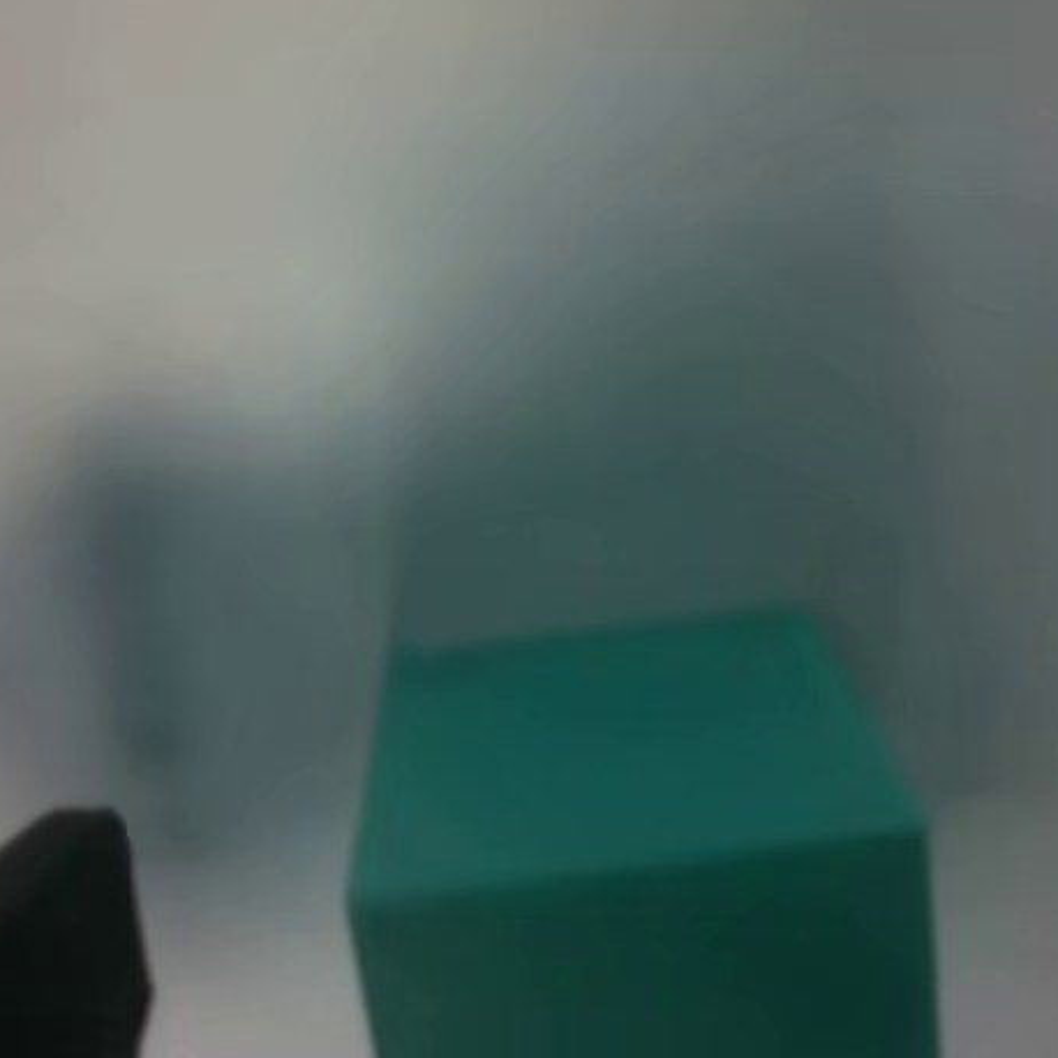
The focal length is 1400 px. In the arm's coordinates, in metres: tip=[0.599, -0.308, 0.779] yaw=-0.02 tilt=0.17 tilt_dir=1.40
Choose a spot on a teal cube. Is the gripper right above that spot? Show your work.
Teal cube: pixel (641, 913)
Going straight down, the gripper lands at: (604, 855)
Error right in the picture ~ 0.001 m
Error up in the picture ~ 0.005 m, after correcting for the viewing angle (in raw pixels, the point is below the landing spot)
Picture right, in the arm's axes = (cos(yaw), sin(yaw)) = (cos(-0.02), sin(-0.02)) = (1.000, -0.020)
Picture up, in the arm's axes = (-sin(yaw), cos(yaw)) = (0.020, 1.000)
Move = error right * picture right + error up * picture up = 0.001 * (1.000, -0.020) + 0.005 * (0.020, 1.000) = (0.001, 0.005) m
Target = tip + move = (0.599, -0.308) + (0.001, 0.005) = (0.600, -0.303) m
Length of the move = sqrt(0.001**2 + 0.005**2) = 0.005 m
Lined up (within 0.02 m)? 0.005 < 0.02, so yes
